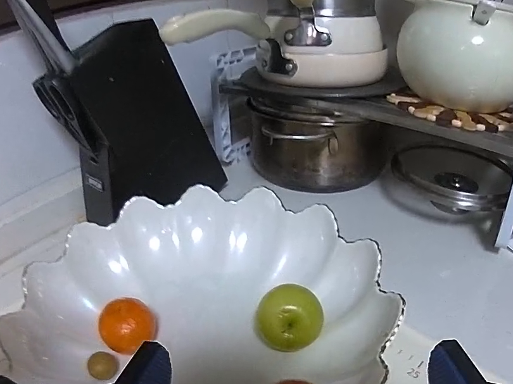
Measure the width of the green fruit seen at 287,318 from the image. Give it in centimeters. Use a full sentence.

The real-world width of the green fruit seen at 287,318 is close to 4.7 cm.

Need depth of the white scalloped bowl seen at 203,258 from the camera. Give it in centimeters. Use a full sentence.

Seen from the camera, the white scalloped bowl seen at 203,258 lies at a depth of 35.4 cm.

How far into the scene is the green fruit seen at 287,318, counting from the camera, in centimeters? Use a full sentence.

From the lens, the green fruit seen at 287,318 is about 26.5 cm away.

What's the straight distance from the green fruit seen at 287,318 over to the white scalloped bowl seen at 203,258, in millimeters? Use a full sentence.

The distance of the green fruit seen at 287,318 from the white scalloped bowl seen at 203,258 is about 125 mm.

